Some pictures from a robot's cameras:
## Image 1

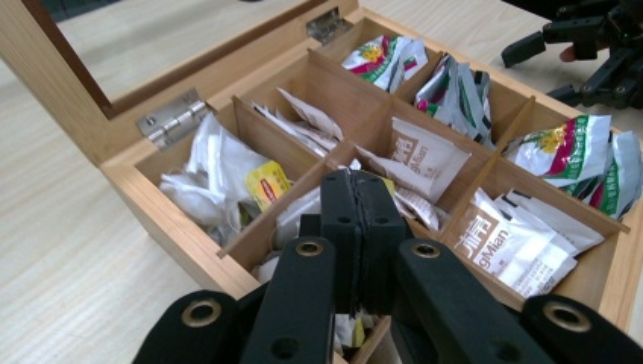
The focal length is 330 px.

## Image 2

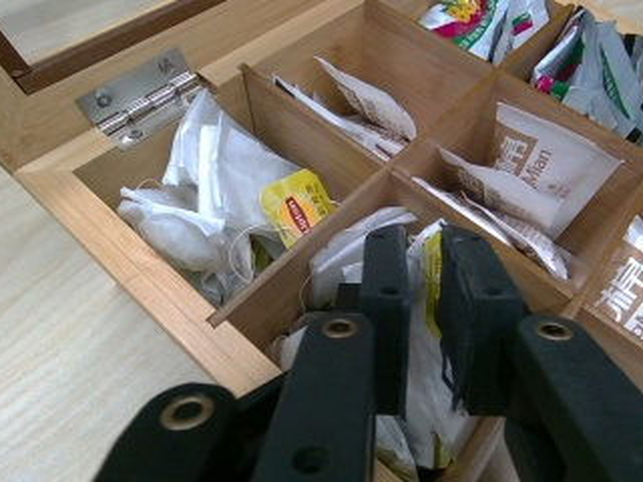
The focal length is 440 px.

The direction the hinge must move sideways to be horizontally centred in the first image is right.
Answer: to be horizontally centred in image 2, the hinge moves right.
